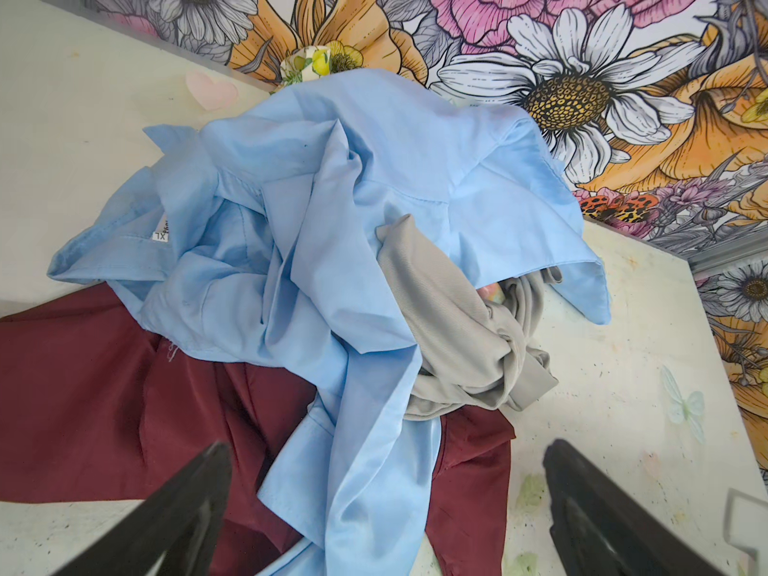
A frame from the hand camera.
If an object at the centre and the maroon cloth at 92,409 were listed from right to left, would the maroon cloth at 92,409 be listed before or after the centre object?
after
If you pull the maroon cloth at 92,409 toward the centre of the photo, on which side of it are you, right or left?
right
